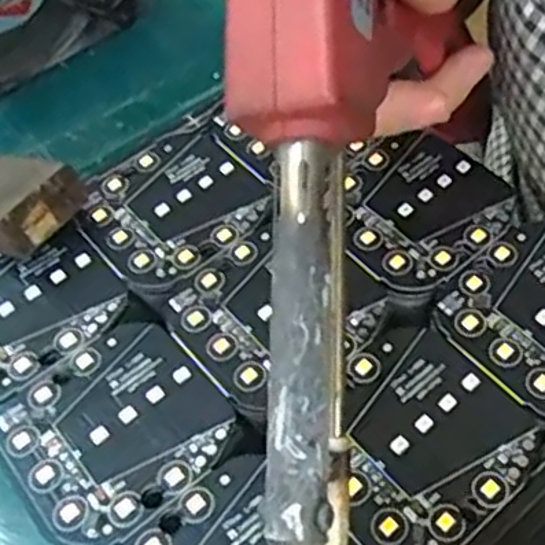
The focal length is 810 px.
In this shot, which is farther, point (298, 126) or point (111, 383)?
point (111, 383)

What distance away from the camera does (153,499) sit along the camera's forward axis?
0.203 m

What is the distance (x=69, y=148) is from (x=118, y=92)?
1.55 inches

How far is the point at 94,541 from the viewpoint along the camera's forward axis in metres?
0.198

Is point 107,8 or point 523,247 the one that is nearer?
point 523,247

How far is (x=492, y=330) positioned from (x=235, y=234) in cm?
8.3

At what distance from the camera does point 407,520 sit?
7.50 inches

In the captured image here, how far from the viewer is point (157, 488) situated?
204 mm

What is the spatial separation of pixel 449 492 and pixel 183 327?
0.086m

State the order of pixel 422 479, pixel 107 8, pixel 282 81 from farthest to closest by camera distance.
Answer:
pixel 107 8
pixel 422 479
pixel 282 81

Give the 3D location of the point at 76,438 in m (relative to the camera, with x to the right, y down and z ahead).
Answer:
(-0.050, 0.042, 0.214)

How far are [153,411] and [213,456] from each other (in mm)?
22

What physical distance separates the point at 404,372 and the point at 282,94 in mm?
86

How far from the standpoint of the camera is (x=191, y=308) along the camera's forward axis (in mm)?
235

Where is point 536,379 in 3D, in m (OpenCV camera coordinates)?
(0.069, 0.028, 0.207)

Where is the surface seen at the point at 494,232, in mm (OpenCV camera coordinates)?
(66, -12, 236)

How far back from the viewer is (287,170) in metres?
0.171

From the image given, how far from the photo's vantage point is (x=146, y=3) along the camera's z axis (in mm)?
425

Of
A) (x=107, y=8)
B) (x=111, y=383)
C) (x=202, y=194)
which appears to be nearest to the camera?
(x=111, y=383)

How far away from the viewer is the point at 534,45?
0.703ft

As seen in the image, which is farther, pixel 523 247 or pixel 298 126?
pixel 523 247

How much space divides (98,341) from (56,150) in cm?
15.9

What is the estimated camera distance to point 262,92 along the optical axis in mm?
167
